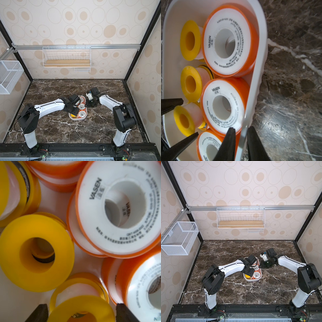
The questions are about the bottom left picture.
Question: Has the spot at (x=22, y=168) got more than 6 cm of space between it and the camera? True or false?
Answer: true

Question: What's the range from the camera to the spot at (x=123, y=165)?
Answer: 7.5 cm

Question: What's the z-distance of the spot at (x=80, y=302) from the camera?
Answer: 8.2 cm

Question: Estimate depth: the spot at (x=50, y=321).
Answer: 8.0 cm

